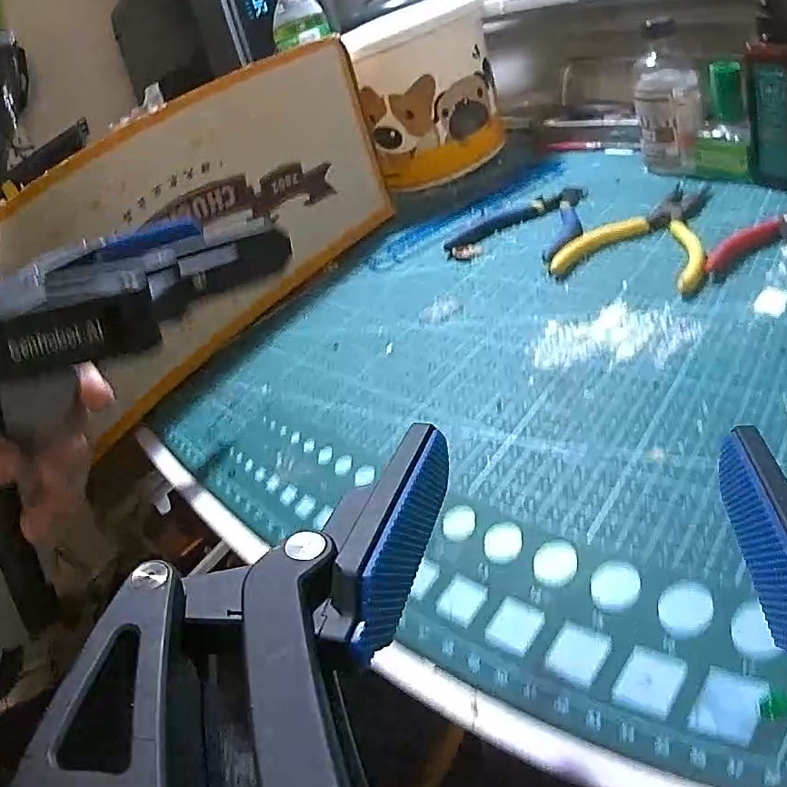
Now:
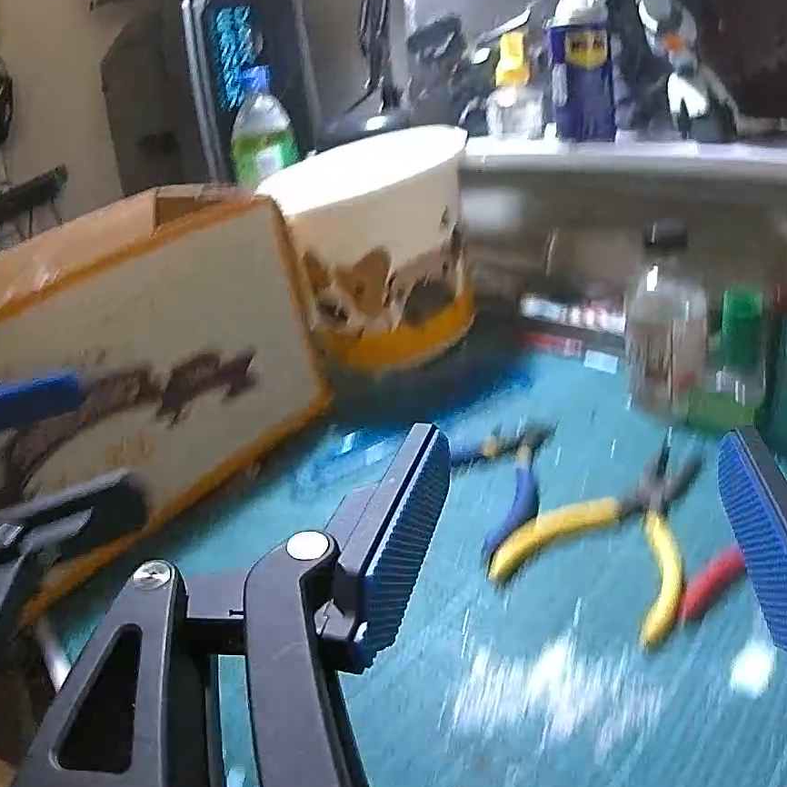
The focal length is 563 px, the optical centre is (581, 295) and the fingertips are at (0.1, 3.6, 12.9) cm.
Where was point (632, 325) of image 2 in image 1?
[639, 103]
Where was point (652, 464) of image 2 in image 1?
[670, 196]
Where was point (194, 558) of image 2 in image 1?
[288, 333]
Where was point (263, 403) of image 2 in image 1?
[337, 212]
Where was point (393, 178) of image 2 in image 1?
[431, 17]
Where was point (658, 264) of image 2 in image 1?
[654, 50]
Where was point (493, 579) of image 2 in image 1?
[554, 272]
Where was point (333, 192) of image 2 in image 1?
[382, 35]
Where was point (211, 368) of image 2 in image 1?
[294, 177]
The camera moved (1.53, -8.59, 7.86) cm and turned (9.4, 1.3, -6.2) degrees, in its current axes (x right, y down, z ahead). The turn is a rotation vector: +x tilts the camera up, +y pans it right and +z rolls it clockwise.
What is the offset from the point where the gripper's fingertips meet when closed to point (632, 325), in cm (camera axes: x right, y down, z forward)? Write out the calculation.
Match in image 1: (639, 103)
Lens distortion: too large to triangulate
Depth: about 31.3 cm
Right of the camera = (x - centre x) * depth / focal length = (632 - 581) * 31.3 / 563 = 2.8 cm
Down from the camera = (y - centre y) * depth / focal length = (325 - 295) * 31.3 / 563 = 1.7 cm
Offset = (right, down, depth) - fingertips = (2.8, 1.7, 31.3) - (0.1, 3.6, 12.9) = (2.7, -1.9, 18.4) cm
Between the fingers? no
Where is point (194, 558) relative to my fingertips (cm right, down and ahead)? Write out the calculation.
Match in image 1: (288, 333)
Lens distortion: too large to triangulate
Depth: about 22.0 cm
Right of the camera: about -20.4 cm
Down from the camera: about 13.9 cm
Offset = (right, down, depth) - fingertips = (-20.4, 13.9, 22.0) - (0.1, 3.6, 12.9) = (-20.5, 10.3, 9.1) cm
Between the fingers? no
